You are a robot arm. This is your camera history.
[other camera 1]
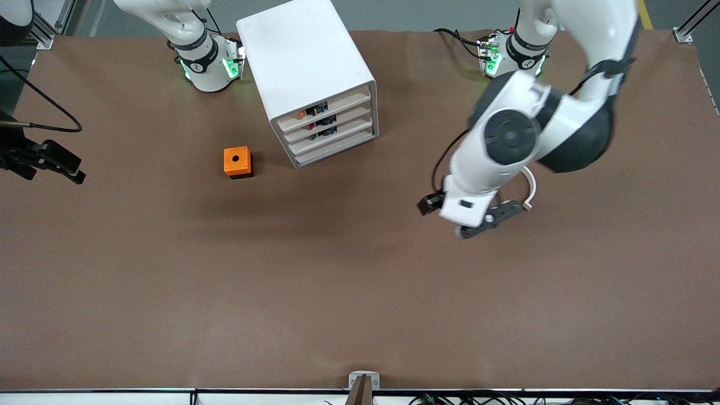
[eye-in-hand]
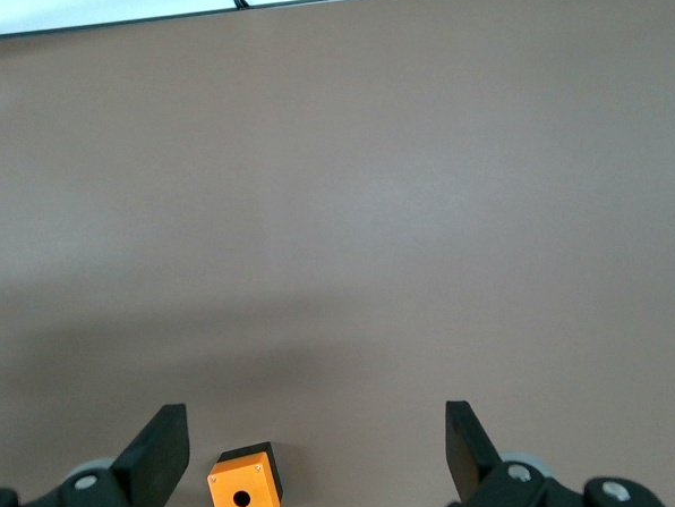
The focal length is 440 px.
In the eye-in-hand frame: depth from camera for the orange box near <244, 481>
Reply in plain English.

Roughly 0.558 metres.

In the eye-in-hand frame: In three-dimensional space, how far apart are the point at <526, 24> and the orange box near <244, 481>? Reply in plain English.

I get 0.712 metres.

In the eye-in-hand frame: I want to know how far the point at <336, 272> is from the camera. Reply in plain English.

0.606 metres, roughly.

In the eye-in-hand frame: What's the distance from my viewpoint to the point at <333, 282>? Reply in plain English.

The camera is 0.607 metres from the point at <333, 282>.

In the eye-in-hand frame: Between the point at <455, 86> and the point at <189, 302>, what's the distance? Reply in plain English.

About 0.473 metres.

